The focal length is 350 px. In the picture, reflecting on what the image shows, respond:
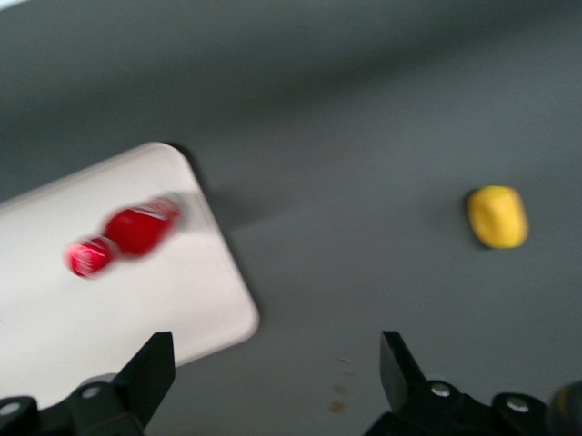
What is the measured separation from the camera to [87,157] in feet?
1.33

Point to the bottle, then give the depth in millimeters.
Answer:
(128,238), 296 millimeters

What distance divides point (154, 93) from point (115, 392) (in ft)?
1.22

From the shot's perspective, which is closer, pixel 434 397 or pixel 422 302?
pixel 434 397

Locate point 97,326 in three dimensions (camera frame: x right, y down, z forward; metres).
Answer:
(-0.252, 0.138, 0.444)

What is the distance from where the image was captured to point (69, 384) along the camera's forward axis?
45.7 centimetres

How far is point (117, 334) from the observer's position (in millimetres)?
447

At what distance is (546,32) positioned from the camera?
40.6 centimetres

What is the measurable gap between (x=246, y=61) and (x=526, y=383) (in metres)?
0.57

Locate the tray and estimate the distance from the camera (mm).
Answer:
(155, 313), 445 mm

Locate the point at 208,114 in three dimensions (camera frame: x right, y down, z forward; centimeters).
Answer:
(-10.0, -12.0, 40.4)

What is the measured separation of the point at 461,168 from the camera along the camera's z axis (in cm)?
43.1

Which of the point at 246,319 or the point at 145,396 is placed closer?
the point at 145,396

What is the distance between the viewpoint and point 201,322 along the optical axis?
45.0cm

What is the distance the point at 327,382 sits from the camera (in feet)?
1.57

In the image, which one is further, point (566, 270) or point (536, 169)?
point (566, 270)

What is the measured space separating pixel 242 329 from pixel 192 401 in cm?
12.9

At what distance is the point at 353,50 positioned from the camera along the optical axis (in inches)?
15.69

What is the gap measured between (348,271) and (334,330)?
84 mm
